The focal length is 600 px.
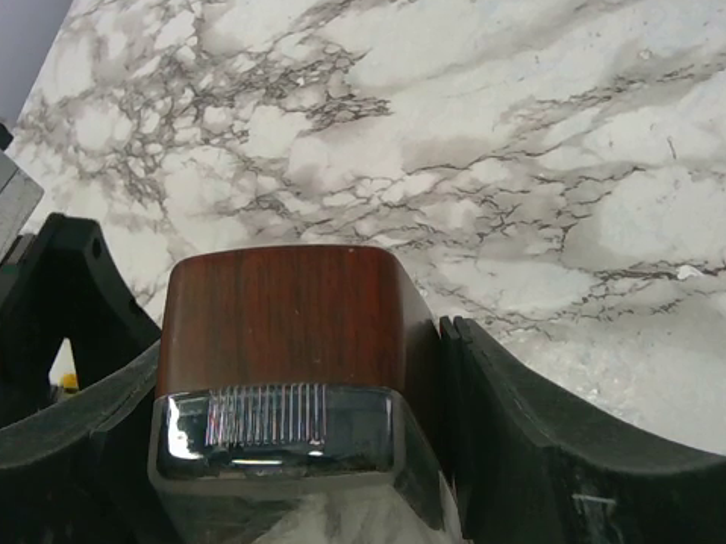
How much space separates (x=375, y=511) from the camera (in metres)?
0.086

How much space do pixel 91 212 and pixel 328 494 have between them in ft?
1.663

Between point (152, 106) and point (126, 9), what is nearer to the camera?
point (152, 106)

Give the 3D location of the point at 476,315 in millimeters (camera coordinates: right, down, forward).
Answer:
(54, 21, 285)

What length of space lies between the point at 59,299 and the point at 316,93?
0.242 meters

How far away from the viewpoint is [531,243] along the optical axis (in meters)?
0.281

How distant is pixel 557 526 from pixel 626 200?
227 mm

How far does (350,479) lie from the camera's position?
0.268ft

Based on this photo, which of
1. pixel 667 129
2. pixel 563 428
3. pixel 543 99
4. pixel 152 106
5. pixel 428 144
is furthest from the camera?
pixel 152 106

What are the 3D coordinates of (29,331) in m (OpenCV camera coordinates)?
(-0.110, 0.019, 0.195)

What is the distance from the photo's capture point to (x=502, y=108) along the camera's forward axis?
0.313m

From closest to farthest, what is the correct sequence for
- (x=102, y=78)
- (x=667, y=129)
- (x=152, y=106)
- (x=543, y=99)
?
(x=667, y=129) < (x=543, y=99) < (x=152, y=106) < (x=102, y=78)

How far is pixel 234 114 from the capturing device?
447 mm

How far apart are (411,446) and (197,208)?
0.379 metres

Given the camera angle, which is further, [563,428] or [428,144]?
[428,144]

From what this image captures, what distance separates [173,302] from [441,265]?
22.0cm

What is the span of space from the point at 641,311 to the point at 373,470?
0.198 meters

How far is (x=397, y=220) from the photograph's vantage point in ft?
1.081

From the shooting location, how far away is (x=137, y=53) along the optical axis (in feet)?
1.875

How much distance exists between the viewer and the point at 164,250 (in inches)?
17.48

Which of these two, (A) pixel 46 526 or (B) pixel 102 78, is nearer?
(A) pixel 46 526

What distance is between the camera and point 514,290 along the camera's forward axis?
10.97 inches

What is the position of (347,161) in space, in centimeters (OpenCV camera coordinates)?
(-0.9, -6.8, 36.5)
